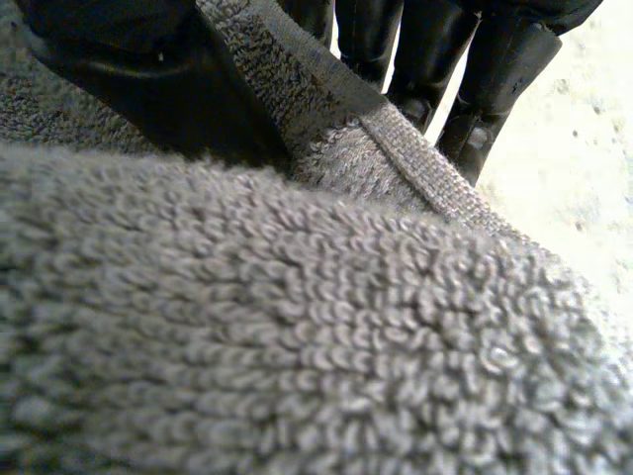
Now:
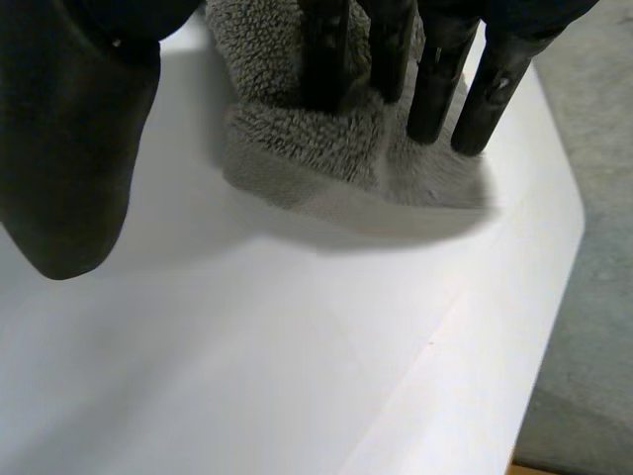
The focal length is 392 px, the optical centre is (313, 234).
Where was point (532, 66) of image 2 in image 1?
[357, 240]
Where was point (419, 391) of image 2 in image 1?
out of view
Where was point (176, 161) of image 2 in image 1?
out of view
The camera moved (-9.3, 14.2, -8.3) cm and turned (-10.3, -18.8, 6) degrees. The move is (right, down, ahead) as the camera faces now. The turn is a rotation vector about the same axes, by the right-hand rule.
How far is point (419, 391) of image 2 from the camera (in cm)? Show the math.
In image 1: out of view, so can't triangulate
Depth by eye ≈ 22.7 cm
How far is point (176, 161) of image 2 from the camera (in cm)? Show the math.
In image 1: out of view, so can't triangulate
Depth by eye ≈ 14.8 cm
